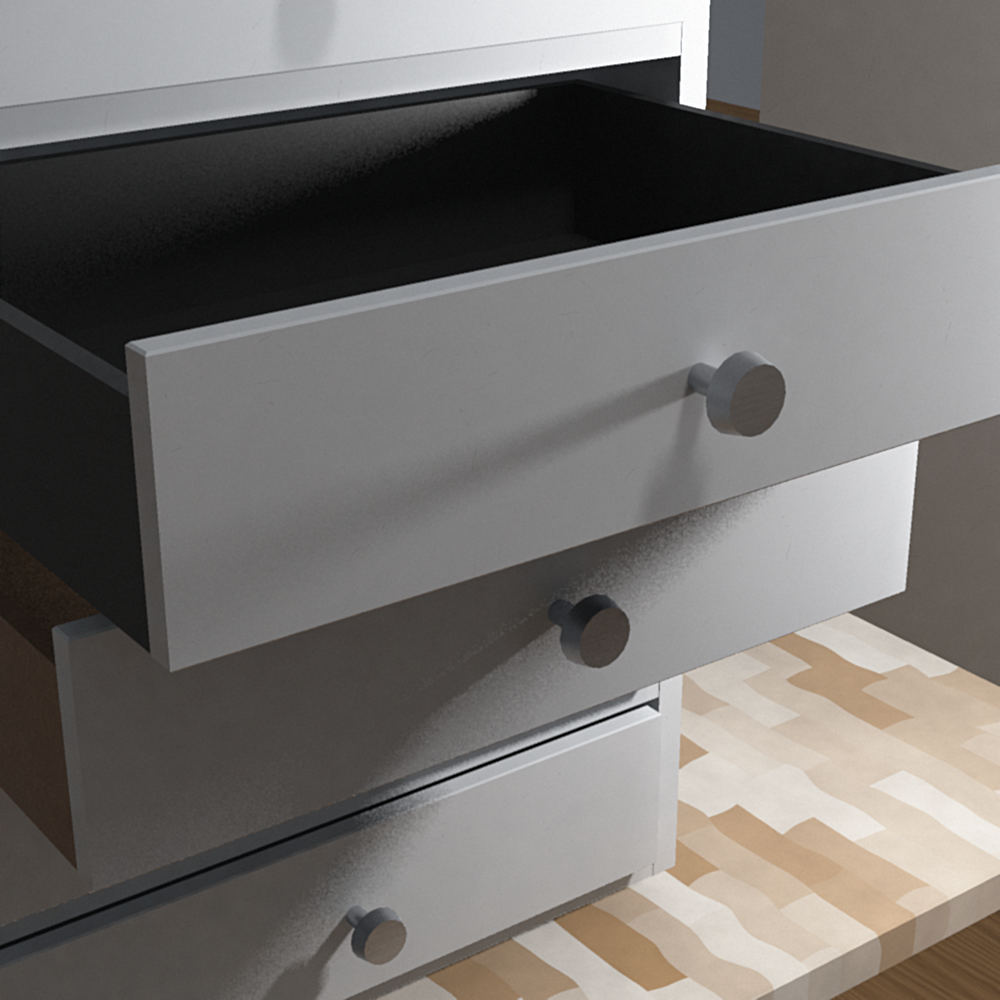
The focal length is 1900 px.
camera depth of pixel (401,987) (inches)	38.4
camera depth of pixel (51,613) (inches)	32.3
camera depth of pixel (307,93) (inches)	30.7
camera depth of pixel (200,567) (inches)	20.7
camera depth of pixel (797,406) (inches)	25.6
